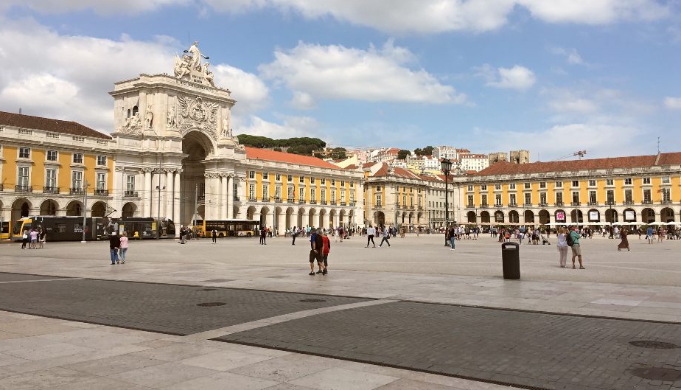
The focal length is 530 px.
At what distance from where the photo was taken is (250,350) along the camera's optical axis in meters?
7.14

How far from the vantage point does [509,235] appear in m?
45.1

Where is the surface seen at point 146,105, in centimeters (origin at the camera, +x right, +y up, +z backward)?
(-2612, 1209, -7099)

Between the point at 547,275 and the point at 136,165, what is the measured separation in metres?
61.4

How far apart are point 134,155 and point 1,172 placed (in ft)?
51.4

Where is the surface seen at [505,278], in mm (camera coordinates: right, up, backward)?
(5062, -2560, -16084)

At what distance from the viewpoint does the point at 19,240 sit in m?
52.7

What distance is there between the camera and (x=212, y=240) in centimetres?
5807

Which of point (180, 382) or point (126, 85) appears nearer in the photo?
point (180, 382)

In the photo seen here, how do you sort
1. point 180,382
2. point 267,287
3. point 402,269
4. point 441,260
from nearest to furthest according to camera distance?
point 180,382 < point 267,287 < point 402,269 < point 441,260

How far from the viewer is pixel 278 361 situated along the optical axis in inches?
256

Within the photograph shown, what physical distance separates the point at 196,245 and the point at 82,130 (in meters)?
33.9

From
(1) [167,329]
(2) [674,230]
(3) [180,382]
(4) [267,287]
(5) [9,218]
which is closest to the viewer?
(3) [180,382]

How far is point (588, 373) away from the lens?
5.88 metres

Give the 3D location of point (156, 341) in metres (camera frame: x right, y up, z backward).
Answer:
(-2.69, -2.15, -7.74)

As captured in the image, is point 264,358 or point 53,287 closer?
point 264,358

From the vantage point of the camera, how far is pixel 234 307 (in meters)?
10.9

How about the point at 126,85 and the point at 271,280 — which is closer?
the point at 271,280

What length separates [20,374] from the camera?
5.92 metres

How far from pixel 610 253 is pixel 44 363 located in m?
29.2

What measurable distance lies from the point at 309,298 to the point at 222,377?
251 inches

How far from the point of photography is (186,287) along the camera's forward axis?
14672mm

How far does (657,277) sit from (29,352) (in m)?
16.7
